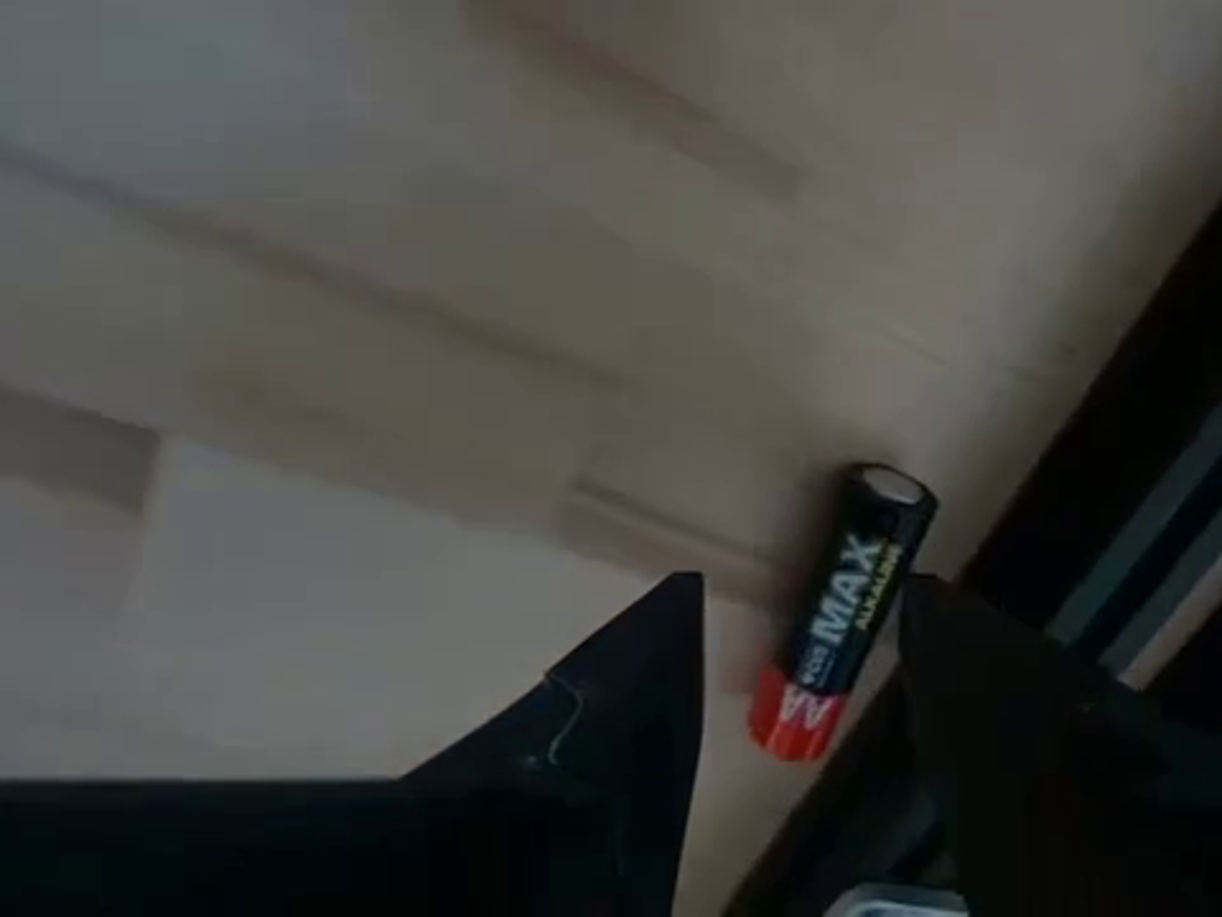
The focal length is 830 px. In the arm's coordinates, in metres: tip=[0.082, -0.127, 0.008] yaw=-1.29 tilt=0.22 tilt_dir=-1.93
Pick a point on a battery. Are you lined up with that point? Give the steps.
Battery: at (884, 500)
Spot straight below the gripper: (765, 521)
Gap right in the picture ≈ 0.016 m
Gap up in the picture ≈ 0.006 m
Picture right, in the arm's axes = (cos(yaw), sin(yaw)) = (cos(-1.29), sin(-1.29)) = (0.277, -0.961)
Picture up, in the arm's axes = (-sin(yaw), cos(yaw)) = (0.961, 0.277)
Move = gap right × picture right + gap up × picture up = 0.016 × (0.277, -0.961) + 0.006 × (0.961, 0.277) = (0.010, -0.014) m
Target = tip + move = (0.082, -0.127) + (0.010, -0.014) = (0.092, -0.141) m
Length of the move = √(0.010² + (-0.014)²) = 0.017 m
Lined up (within 0.02 m)? 0.017 < 0.02, so yes
